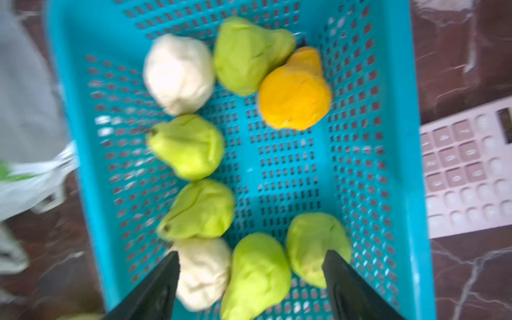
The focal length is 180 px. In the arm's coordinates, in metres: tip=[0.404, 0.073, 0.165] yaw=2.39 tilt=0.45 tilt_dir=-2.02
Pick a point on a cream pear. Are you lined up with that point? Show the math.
Cream pear: at (202, 271)
Where the gripper would land: (268, 194)
Error right in the image ≈ -0.068 m
Error up in the image ≈ -0.069 m
Image right, in the arm's axes = (cos(yaw), sin(yaw)) = (cos(2.39), sin(2.39)) = (-0.731, 0.683)
Image up, in the arm's axes = (-sin(yaw), cos(yaw)) = (-0.683, -0.731)
Move = error right × image right + error up × image up = -0.068 × (-0.731, 0.683) + (-0.069) × (-0.683, -0.731) = (0.097, 0.004) m
New position = tip + move = (0.404, 0.073) + (0.097, 0.004) = (0.501, 0.077) m
Distance to move = √(0.097² + 0.004²) = 0.097 m
Lined up (within 0.02 m)? 0.097 ≥ 0.02, so no
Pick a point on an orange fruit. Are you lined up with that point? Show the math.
Orange fruit: at (294, 94)
Where the gripper would land: (268, 194)
Error right in the image ≈ 0.027 m
Error up in the image ≈ 0.102 m
Image right, in the arm's axes = (cos(yaw), sin(yaw)) = (cos(2.39), sin(2.39)) = (-0.731, 0.683)
Image up, in the arm's axes = (-sin(yaw), cos(yaw)) = (-0.683, -0.731)
Move = error right × image right + error up × image up = 0.027 × (-0.731, 0.683) + 0.102 × (-0.683, -0.731) = (-0.089, -0.056) m
New position = tip + move = (0.404, 0.073) + (-0.089, -0.056) = (0.315, 0.017) m
Distance to move = √((-0.089)² + (-0.056)²) = 0.105 m
Lined up (within 0.02 m)? 0.105 ≥ 0.02, so no
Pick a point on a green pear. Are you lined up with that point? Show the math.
Green pear: at (255, 276)
Where the gripper would land: (268, 194)
Error right in the image ≈ -0.009 m
Error up in the image ≈ -0.065 m
Image right, in the arm's axes = (cos(yaw), sin(yaw)) = (cos(2.39), sin(2.39)) = (-0.731, 0.683)
Image up, in the arm's axes = (-sin(yaw), cos(yaw)) = (-0.683, -0.731)
Move = error right × image right + error up × image up = -0.009 × (-0.731, 0.683) + (-0.065) × (-0.683, -0.731) = (0.051, 0.041) m
New position = tip + move = (0.404, 0.073) + (0.051, 0.041) = (0.455, 0.114) m
Distance to move = √(0.051² + 0.041²) = 0.065 m
Lined up (within 0.02 m)? 0.065 ≥ 0.02, so no
